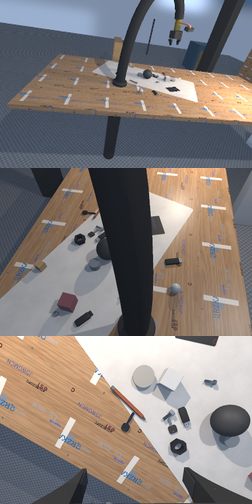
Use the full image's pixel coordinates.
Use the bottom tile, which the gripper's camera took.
Operator: find the forward offset of the plug @ (x=184, y=416) from the fingertips along the gripper's axis
Use a full sentence.
Robot: The gripper's remaining advance to be level with the plug @ (x=184, y=416) is 222 mm.
Operator: Verify: TCP axis passes within 50 mm of the cube @ (x=170, y=379).
Robot: No
Operator: What left-right shift would put the TCP in line with the cap @ (x=143, y=376)? Use a full sentence.
Robot: The lateral move that lines the hand up with the cap @ (x=143, y=376) is 38 mm right.
Operator: left or right for the nut @ (x=179, y=450)
Use a full sentence.
Robot: With the gripper as reference, the nut @ (x=179, y=450) sits to the right.
Operator: so is the bolt @ (x=169, y=414) left of the tool tip or what
Robot: No
Operator: Would you need to slide right to line up with the plug @ (x=184, y=416)?
Robot: Yes
Operator: For alignment with the pencil @ (x=127, y=402), how much vertical motion in the tool frame does the gripper need? Use a full sentence.
Robot: To line the gripper up with the pencil @ (x=127, y=402) in its own frame, it must move 14 mm up.
